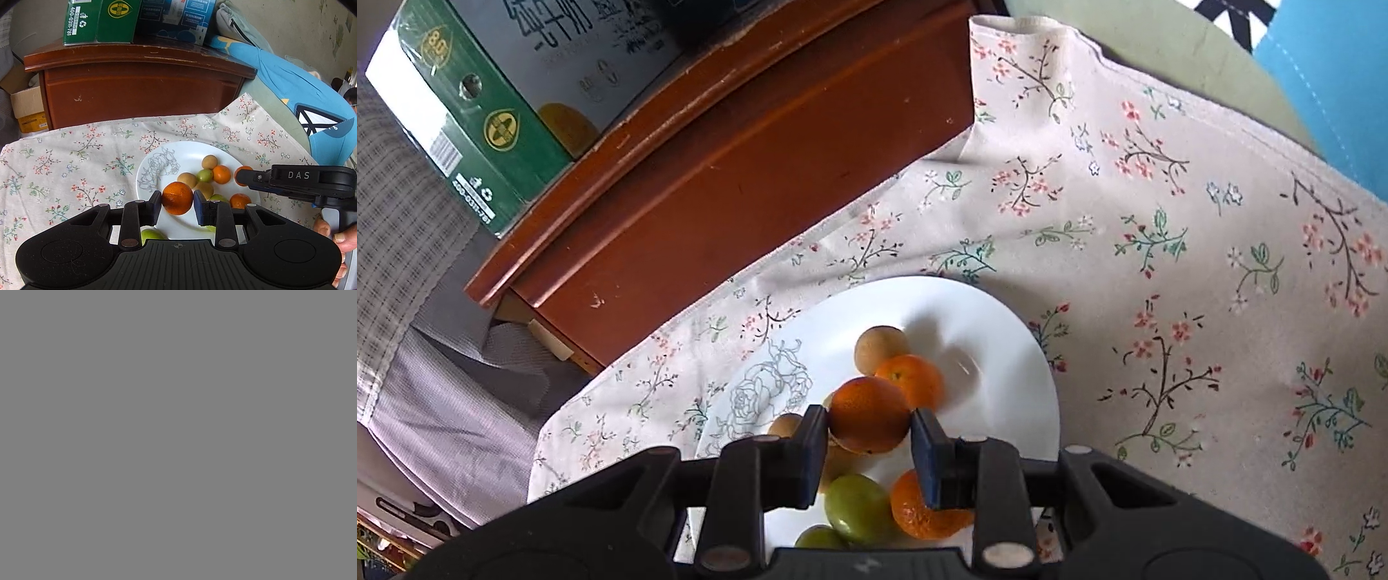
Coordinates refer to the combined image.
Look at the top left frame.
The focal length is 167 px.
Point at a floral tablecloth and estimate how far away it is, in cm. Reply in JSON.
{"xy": [66, 160], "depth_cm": 23.6}
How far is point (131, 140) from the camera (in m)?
0.300
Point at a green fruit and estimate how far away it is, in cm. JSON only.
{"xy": [151, 234], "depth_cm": 17.2}
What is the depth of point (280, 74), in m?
0.301
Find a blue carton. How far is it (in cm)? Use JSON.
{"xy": [176, 17], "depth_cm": 38.2}
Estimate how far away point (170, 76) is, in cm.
29.8
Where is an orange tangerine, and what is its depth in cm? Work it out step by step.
Pixel: (177, 198)
Edges: (177, 181), (177, 215)
Span in pixels = 215 - 181 = 34 px
True span: about 3.0 cm
Depth = focal length * true span / span in pixels = 167 * 3.0 / 34 = 14.7 cm
